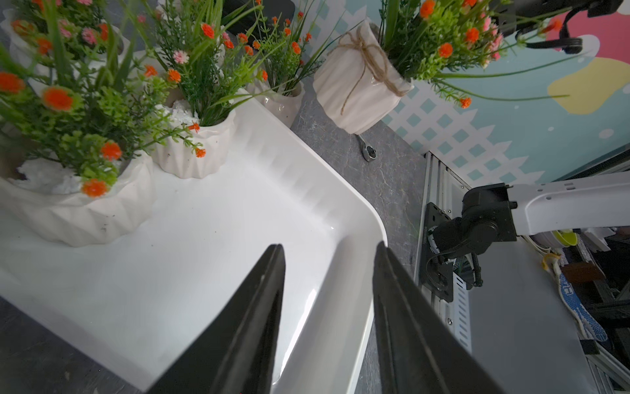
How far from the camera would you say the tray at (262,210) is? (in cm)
About 30.3 centimetres.

